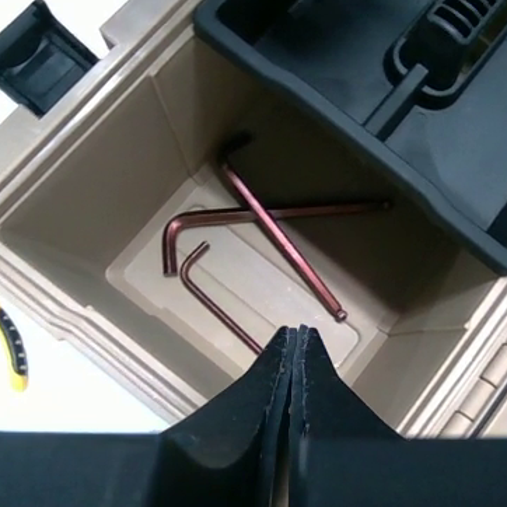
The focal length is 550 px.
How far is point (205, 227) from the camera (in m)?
0.421
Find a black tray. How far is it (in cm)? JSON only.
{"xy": [493, 158], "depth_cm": 32.1}
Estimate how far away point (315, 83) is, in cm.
31.6
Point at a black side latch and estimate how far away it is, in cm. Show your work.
Location: (32, 60)
Edge pixels: (3, 90), (66, 30)
Span in pixels = sqrt((66 - 3)^2 + (90 - 30)^2) = 87 px
True span: about 4.6 cm
Distance = focal length * true span / span in pixels = 550 * 4.6 / 87 = 29.1 cm
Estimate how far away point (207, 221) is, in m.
0.416
